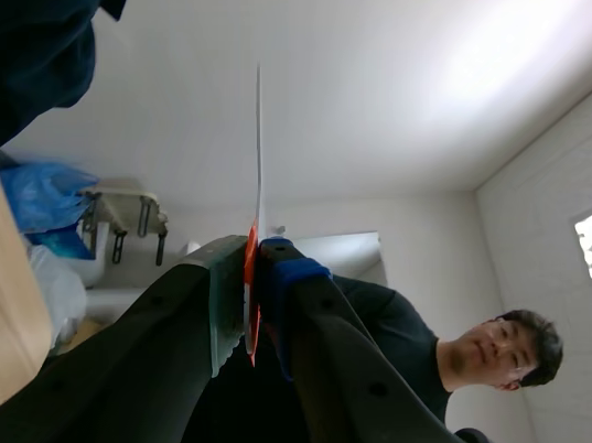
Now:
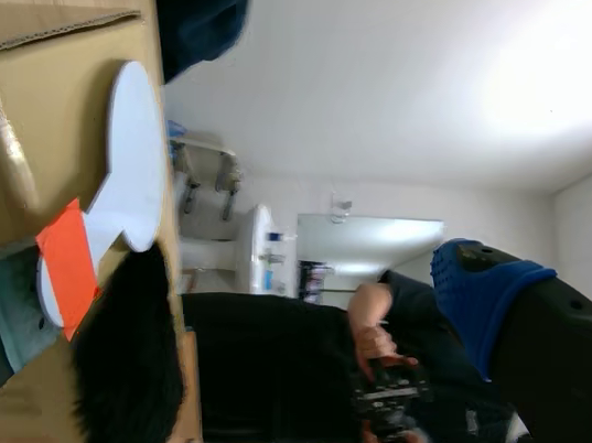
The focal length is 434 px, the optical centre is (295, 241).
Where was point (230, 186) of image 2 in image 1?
[159, 229]
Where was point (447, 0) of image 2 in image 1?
[325, 21]
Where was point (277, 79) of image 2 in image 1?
[181, 117]
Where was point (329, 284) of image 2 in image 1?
hidden
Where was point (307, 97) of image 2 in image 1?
[215, 130]
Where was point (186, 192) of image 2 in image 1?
[112, 241]
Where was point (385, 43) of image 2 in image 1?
[277, 69]
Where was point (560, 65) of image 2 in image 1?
[446, 70]
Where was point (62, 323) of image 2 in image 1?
out of view
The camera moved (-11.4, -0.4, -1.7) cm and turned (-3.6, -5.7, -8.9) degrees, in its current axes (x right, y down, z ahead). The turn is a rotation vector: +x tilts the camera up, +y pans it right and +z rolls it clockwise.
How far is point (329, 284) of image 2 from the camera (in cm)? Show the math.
In image 1: hidden, so can't triangulate
Estimated depth ≈ 274.8 cm
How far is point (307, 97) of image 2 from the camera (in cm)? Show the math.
In image 1: (215, 130)
Lens distortion: small
With the camera's turn undone = (215, 130) rotated by (3.6, 5.7, 8.9) degrees = (278, 94)
Shift in x = 278 - 307 = -29 px
Pixels from centre = 278 - 295 = -17 px
Depth = (focal length · move right - pixels from centre · move ahead) / shift = (434 · (-11.4) - (-17) · (-1.7)) / (-29) = (-4947.6 - 28.9) / (-29) = -4976.5 / (-29) = 171.6 cm
